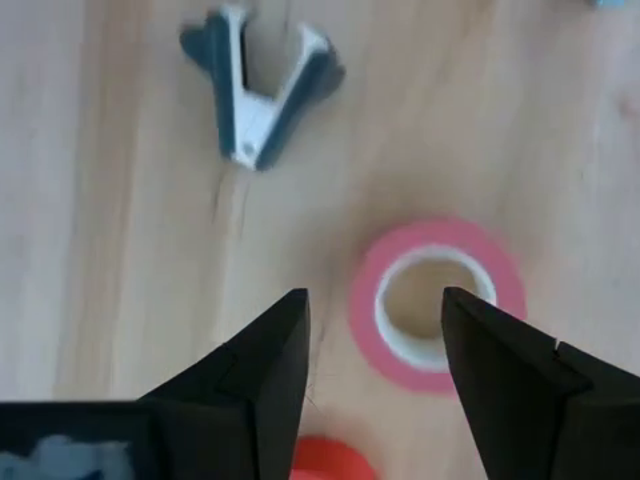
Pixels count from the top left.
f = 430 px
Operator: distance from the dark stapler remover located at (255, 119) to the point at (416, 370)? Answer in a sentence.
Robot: As the crow flies, the dark stapler remover located at (255, 119) to the point at (416, 370) is 107 mm.
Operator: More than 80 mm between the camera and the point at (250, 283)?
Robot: Yes
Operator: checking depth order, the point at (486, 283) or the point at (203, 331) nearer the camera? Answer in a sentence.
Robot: In the comparison between the point at (486, 283) and the point at (203, 331), the closer to the camera is the point at (486, 283).
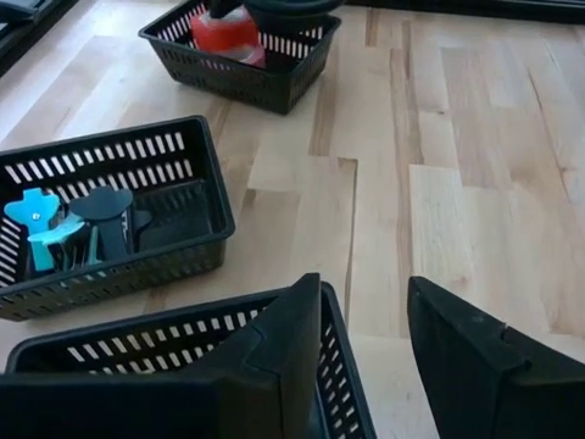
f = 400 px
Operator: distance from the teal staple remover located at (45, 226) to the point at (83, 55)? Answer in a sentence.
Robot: As the crow flies, the teal staple remover located at (45, 226) to the point at (83, 55) is 263 mm.
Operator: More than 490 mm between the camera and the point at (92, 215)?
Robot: No
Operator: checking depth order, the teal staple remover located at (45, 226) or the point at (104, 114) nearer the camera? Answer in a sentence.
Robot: In the comparison between the teal staple remover located at (45, 226) and the point at (104, 114), the closer to the camera is the teal staple remover located at (45, 226).
